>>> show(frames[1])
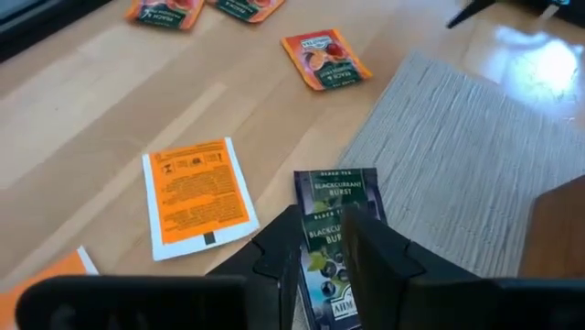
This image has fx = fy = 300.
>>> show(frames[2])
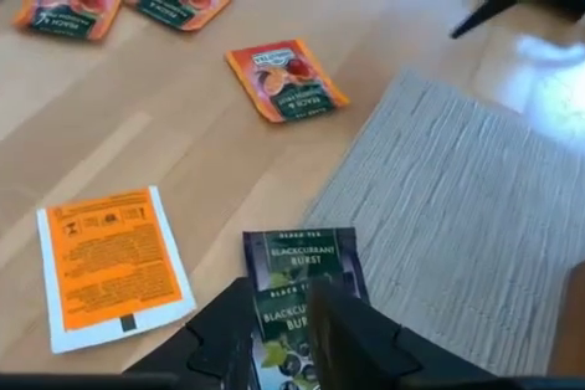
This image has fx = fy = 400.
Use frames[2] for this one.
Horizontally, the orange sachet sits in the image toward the left.
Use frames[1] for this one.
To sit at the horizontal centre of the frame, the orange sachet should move right.
